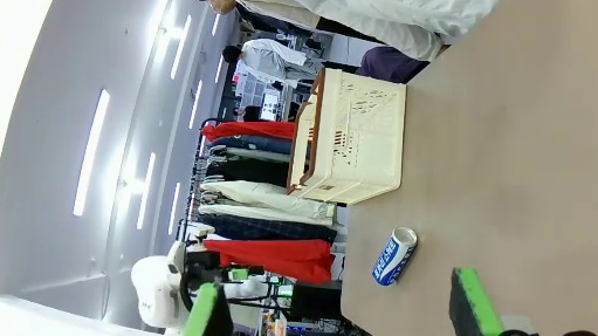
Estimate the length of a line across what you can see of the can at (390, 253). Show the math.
Physical size ≈ 5.8 cm
Edges: (382, 249), (407, 263)
Size in the image = √((407 - 382)² + (263 - 249)²) = 29 px
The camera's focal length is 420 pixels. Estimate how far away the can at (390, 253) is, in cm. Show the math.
Depth = focal length × physical size / size in the image = 420 × 5.8 / 29 = 84.0 cm
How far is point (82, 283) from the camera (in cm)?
319.1
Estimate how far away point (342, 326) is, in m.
3.703
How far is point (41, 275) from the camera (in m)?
2.421
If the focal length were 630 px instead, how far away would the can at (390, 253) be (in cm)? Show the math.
Depth = focal length × physical size / size in the image = 630 × 5.8 / 29 = 126.0 cm
